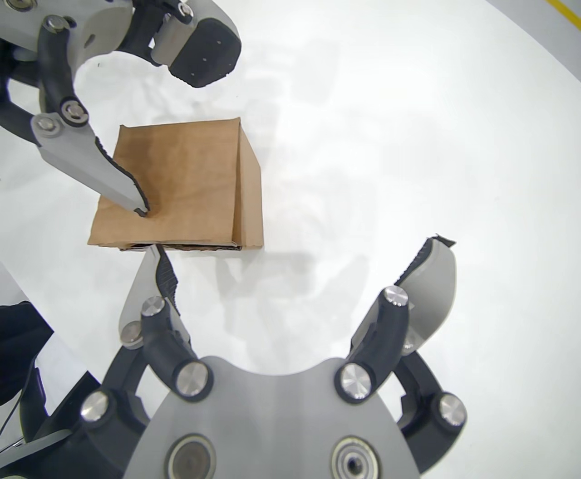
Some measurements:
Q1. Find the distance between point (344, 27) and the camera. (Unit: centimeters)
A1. Roughly 21.3 centimeters.

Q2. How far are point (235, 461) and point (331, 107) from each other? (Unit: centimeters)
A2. 25.6 centimeters or so.

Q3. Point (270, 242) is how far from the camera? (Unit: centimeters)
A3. Roughly 21.9 centimeters from the viewpoint.

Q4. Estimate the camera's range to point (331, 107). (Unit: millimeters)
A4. Around 215 millimeters.

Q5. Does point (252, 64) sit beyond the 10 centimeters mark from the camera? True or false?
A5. True.

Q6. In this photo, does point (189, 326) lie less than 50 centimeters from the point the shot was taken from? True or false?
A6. True.

